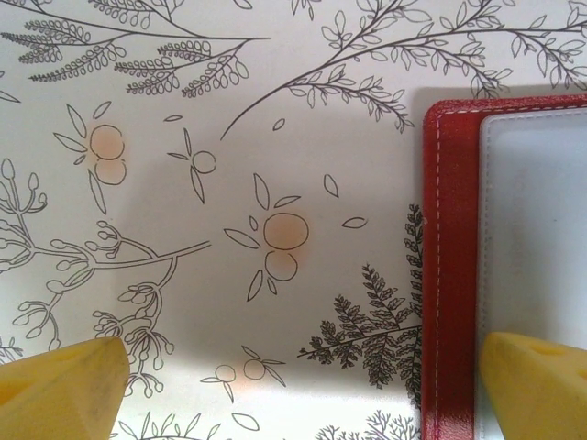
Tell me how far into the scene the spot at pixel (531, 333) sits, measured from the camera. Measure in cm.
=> 9.4
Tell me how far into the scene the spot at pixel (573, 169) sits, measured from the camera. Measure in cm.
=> 8.7
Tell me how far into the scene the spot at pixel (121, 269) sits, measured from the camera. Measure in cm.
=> 10.8
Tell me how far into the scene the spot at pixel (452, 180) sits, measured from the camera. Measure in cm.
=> 9.2
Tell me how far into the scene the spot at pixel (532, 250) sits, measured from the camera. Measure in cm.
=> 9.1
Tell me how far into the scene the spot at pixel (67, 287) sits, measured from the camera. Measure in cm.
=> 11.0
